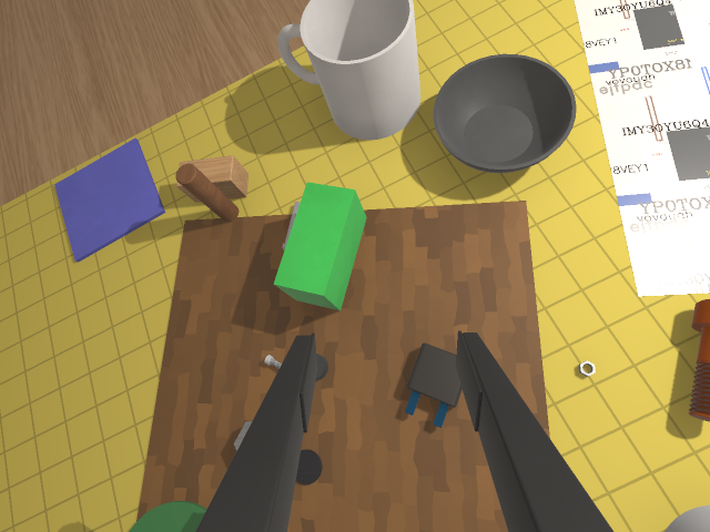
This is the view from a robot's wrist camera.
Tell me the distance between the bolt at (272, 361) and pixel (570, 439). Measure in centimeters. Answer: Approx. 23.1 centimetres
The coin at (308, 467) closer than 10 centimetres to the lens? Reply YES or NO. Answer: NO
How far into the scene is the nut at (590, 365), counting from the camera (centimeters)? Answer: Approx. 31.4 centimetres
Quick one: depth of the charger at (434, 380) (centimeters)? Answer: Approx. 31.9 centimetres
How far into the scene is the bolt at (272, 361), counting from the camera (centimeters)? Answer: Approx. 35.8 centimetres
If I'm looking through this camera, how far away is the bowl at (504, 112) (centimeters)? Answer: Approx. 39.1 centimetres
